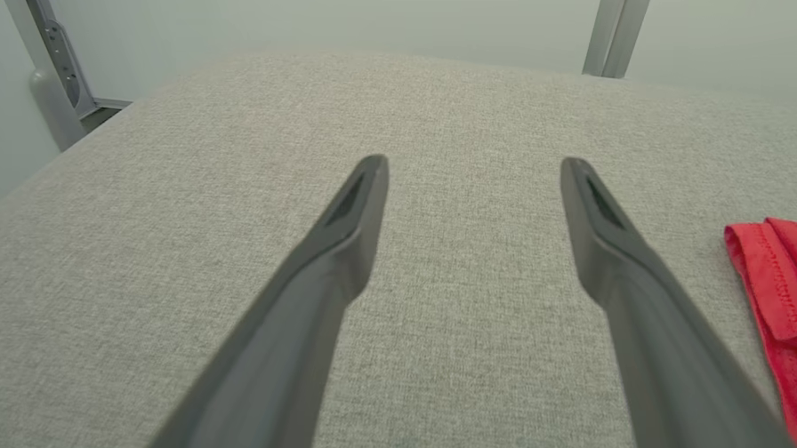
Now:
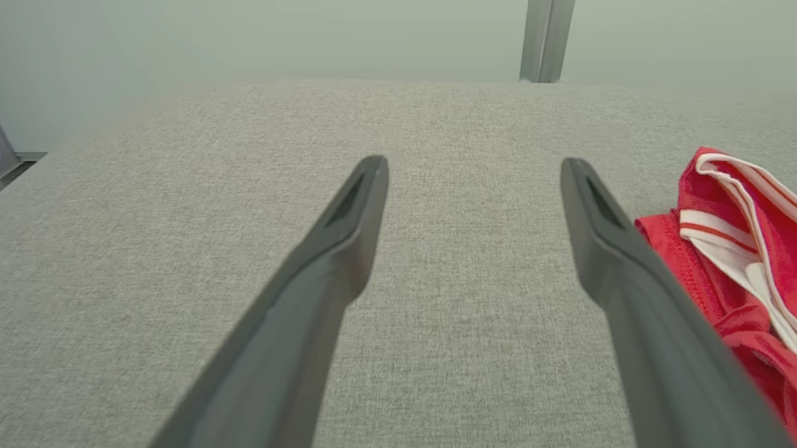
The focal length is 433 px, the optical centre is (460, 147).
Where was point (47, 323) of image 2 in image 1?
[144, 258]
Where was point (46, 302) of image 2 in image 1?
[143, 239]
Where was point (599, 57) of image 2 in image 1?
[669, 58]
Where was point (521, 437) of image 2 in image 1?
[604, 428]
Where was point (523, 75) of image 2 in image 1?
[586, 68]
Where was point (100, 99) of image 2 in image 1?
[174, 55]
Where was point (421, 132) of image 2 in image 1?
[498, 115]
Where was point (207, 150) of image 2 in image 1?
[291, 112]
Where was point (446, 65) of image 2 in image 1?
[510, 52]
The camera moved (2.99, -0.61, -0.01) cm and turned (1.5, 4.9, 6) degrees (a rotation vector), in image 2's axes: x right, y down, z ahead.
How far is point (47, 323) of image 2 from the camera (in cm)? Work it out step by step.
Same point in image 1: (144, 258)
Lens distortion: too large to triangulate
Estimated depth ≈ 20.1 cm
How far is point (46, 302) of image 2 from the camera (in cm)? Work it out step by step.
Same point in image 1: (143, 239)
Lens distortion: too large to triangulate
Estimated depth ≈ 21.1 cm
